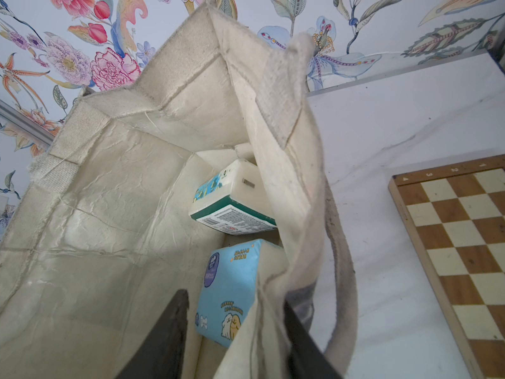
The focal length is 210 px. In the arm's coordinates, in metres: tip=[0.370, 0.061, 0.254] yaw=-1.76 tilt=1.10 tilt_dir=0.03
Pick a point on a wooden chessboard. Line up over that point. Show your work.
Wooden chessboard: at (467, 204)
Spot straight below the gripper: (299, 325)
Gap right in the image ≈ 0.211 m
Gap up in the image ≈ 0.109 m
Image right, in the arm's axes = (cos(yaw), sin(yaw)) = (cos(-1.76), sin(-1.76)) = (-0.188, -0.982)
Image up, in the arm's axes = (-sin(yaw), cos(yaw)) = (0.982, -0.188)
Move = gap right × image right + gap up × image up = 0.211 × (-0.188, -0.982) + 0.109 × (0.982, -0.188) = (0.067, -0.228) m
Goal = tip + move = (0.370, 0.061) + (0.067, -0.228) = (0.437, -0.167) m
Distance to move = √(0.067² + (-0.228)²) = 0.238 m
Already lined up (within 0.02 m)? 0.238 ≥ 0.02, so no
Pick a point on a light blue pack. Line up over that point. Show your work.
Light blue pack: at (230, 277)
Spot straight below the gripper: (299, 325)
Gap right in the image ≈ -0.057 m
Gap up in the image ≈ 0.041 m
Image right, in the arm's axes = (cos(yaw), sin(yaw)) = (cos(-1.76), sin(-1.76)) = (-0.188, -0.982)
Image up, in the arm's axes = (-sin(yaw), cos(yaw)) = (0.982, -0.188)
Move = gap right × image right + gap up × image up = -0.057 × (-0.188, -0.982) + 0.041 × (0.982, -0.188) = (0.051, 0.048) m
Goal = tip + move = (0.370, 0.061) + (0.051, 0.048) = (0.421, 0.109) m
Distance to move = √(0.051² + 0.048²) = 0.070 m
Already lined up (within 0.02 m)? 0.070 ≥ 0.02, so no
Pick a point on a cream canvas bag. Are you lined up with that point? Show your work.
Cream canvas bag: at (103, 245)
Spot straight below the gripper: (299, 325)
Gap right in the image ≈ -0.205 m
Gap up in the image ≈ 0.075 m
Image right, in the arm's axes = (cos(yaw), sin(yaw)) = (cos(-1.76), sin(-1.76)) = (-0.188, -0.982)
Image up, in the arm's axes = (-sin(yaw), cos(yaw)) = (0.982, -0.188)
Move = gap right × image right + gap up × image up = -0.205 × (-0.188, -0.982) + 0.075 × (0.982, -0.188) = (0.112, 0.187) m
Goal = tip + move = (0.370, 0.061) + (0.112, 0.187) = (0.482, 0.248) m
Distance to move = √(0.112² + 0.187²) = 0.218 m
Lined up (within 0.02 m)? 0.218 ≥ 0.02, so no
